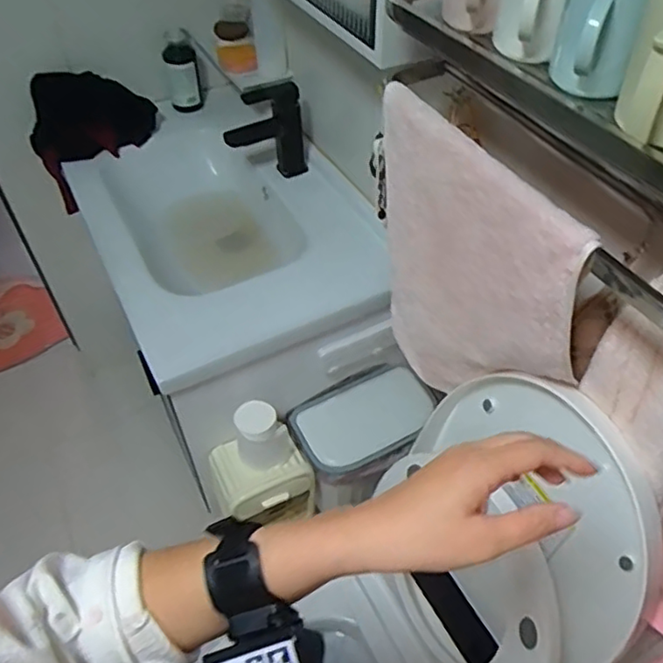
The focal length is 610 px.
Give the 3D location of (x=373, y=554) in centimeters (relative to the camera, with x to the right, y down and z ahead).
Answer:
(2.4, 12.6, 34.6)

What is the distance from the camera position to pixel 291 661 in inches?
13.58

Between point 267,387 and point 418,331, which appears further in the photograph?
point 267,387

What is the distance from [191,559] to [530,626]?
485mm

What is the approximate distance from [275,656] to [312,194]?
0.977 m

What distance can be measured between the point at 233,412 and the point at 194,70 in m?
0.748

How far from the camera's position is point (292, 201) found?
1220mm

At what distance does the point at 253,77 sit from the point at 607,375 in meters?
0.940

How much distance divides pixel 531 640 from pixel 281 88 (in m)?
0.945

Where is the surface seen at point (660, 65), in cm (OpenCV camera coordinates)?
(22.4, -18.1, 41.2)

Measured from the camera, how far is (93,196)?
1.206m

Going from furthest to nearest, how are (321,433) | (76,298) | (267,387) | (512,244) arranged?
1. (76,298)
2. (321,433)
3. (267,387)
4. (512,244)

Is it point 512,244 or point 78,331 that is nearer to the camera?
point 512,244

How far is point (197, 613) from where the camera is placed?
0.366 metres

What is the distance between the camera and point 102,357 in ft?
5.750

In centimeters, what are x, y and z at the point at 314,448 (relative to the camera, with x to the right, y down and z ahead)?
(-3.1, 21.7, 114.0)

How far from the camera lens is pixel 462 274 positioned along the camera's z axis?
687 mm

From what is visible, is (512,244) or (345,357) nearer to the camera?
(512,244)

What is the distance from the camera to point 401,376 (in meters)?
1.141

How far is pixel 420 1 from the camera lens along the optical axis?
650 mm

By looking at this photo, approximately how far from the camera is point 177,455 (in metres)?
1.865

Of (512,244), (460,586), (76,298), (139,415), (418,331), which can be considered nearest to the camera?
(512,244)

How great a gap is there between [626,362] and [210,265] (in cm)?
85.1
